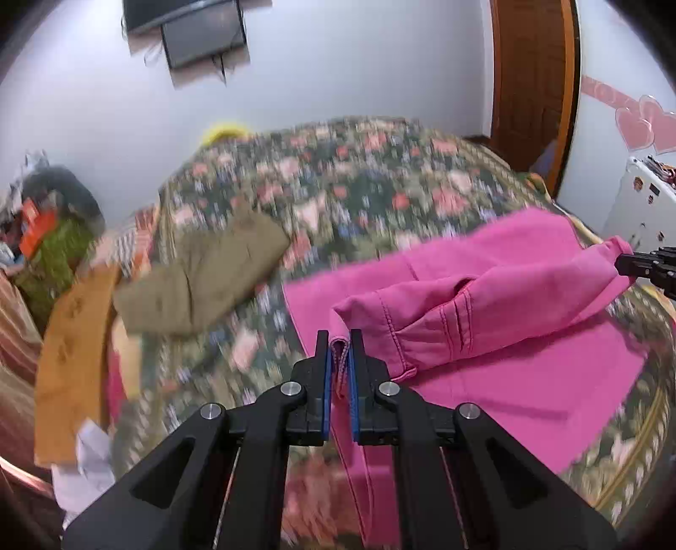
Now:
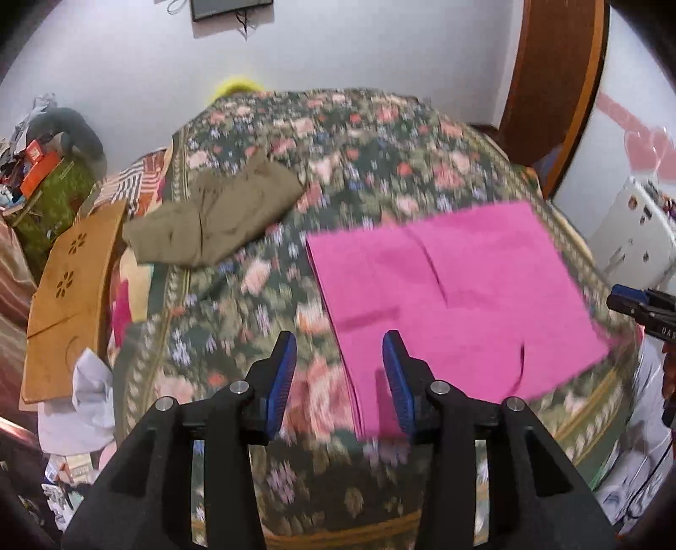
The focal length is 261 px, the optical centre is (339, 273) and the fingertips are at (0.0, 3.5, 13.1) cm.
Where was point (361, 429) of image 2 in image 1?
[368, 537]
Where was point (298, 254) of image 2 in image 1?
[285, 325]
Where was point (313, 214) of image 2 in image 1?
[301, 273]
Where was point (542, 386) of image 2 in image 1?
[586, 440]
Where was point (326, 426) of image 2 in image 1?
[329, 531]
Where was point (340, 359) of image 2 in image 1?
[339, 458]
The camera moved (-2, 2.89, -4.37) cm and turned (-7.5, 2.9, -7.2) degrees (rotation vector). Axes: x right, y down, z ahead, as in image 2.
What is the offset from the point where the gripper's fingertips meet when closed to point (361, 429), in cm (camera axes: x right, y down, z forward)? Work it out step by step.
In image 1: (368, 537)
Lens distortion: too large to triangulate
Depth by eye ≈ 14.5 cm
Right of the camera ≈ 1.4 cm
Down from the camera ≈ 10.0 cm
From the fingertips = (right, down, depth) - fingertips = (1.4, 10.0, 14.5) - (0.0, 3.5, 13.1) = (1.4, 6.5, 1.4) cm
Between the fingers? no
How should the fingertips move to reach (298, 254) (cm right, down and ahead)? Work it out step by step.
In image 1: (285, 325)
Lens distortion: small
With the camera's turn undone = (285, 325) rotated by (7.5, -2.9, 7.2) degrees = (268, 283)
Disparity in x = 268 - 298 = -30 px
Pixels from centre = 268 - 339 = -71 px
Depth = (focal length × move right - pixels from centre × move ahead) / disparity = (261 × (-2) - (-71) × (-4.37)) / (-30) = (-522 - 310.27) / (-30) = -832.27 / (-30) = 27.7 cm
Right of the camera = (x - centre x) × depth / focal length = (298 - 339) × 27.7 / 261 = -4.4 cm
Down from the camera = (y - centre y) × depth / focal length = (254 - 273) × 27.7 / 261 = -2.0 cm
From the fingertips = (right, down, depth) - fingertips = (-4.4, -2.0, 27.7) - (0.0, 3.5, 13.1) = (-4.4, -5.5, 14.6) cm
Between the fingers? no
